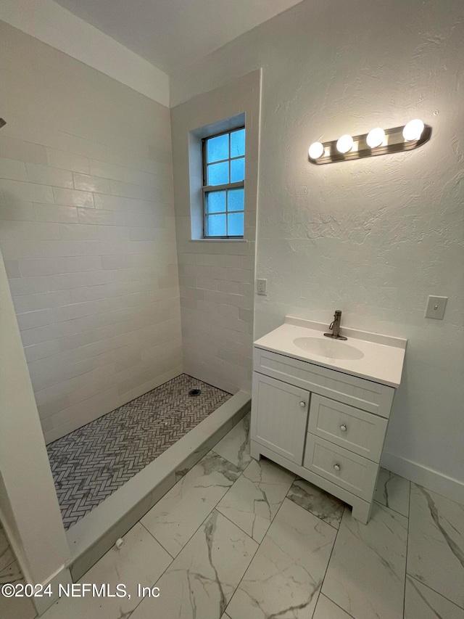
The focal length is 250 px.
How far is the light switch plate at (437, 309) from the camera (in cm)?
133.5
